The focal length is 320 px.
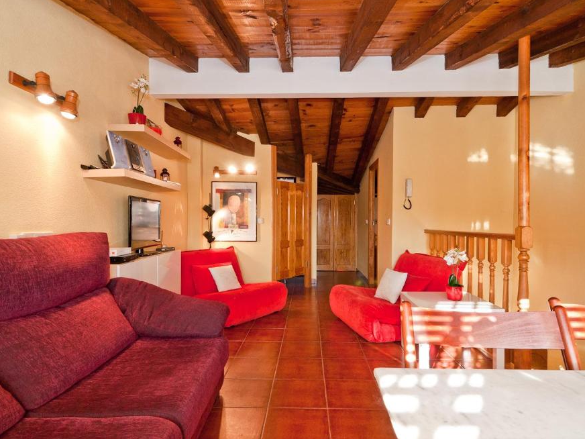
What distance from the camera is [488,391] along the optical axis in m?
0.79

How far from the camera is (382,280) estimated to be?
366 cm

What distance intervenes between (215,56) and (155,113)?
39.4 inches

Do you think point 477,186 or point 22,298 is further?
point 477,186

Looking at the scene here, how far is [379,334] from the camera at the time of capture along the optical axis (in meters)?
3.03

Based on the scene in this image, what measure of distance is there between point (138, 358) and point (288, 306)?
9.41ft

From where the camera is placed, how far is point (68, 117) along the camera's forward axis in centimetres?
228

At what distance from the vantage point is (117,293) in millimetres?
2139

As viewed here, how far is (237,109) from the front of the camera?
4784 mm

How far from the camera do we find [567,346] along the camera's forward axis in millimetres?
1003

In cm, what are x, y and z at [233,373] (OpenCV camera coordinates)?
(-46, 121, 253)

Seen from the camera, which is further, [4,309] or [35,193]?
[35,193]

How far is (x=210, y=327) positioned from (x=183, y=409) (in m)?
0.79

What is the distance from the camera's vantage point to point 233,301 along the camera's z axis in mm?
3572

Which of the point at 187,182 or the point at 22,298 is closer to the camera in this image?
the point at 22,298

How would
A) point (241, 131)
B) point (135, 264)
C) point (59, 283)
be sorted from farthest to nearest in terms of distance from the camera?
point (241, 131), point (135, 264), point (59, 283)

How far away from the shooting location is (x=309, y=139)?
598cm

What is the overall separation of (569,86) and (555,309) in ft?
11.6

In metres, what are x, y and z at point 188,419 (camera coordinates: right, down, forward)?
(-0.43, 0.83, 1.35)

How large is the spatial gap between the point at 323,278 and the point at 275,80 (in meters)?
4.36

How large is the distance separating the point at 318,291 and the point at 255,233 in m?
1.49

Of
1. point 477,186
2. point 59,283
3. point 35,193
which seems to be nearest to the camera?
point 59,283

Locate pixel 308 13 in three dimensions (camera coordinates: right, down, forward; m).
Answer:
(0.14, -1.74, 2.68)
